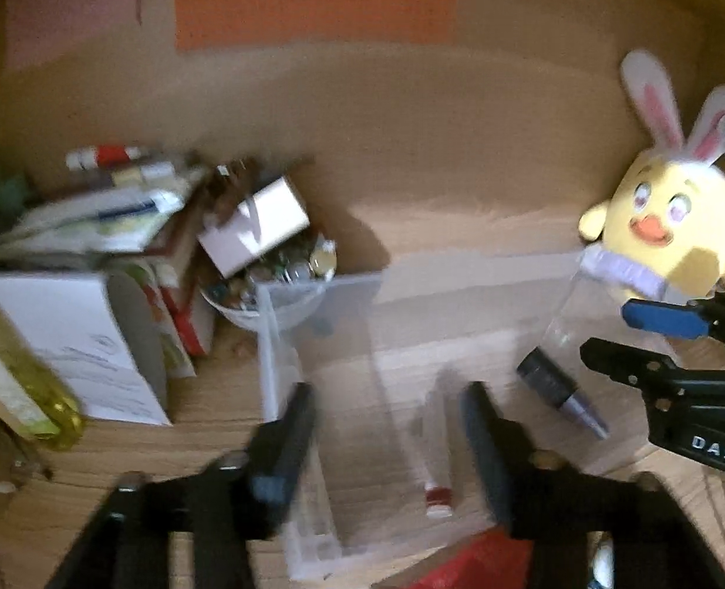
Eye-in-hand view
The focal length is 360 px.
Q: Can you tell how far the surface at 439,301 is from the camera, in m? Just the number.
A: 0.254
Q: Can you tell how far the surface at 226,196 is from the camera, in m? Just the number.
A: 0.207
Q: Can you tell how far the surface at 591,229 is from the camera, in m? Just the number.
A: 0.339
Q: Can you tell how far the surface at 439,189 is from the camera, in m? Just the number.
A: 0.313
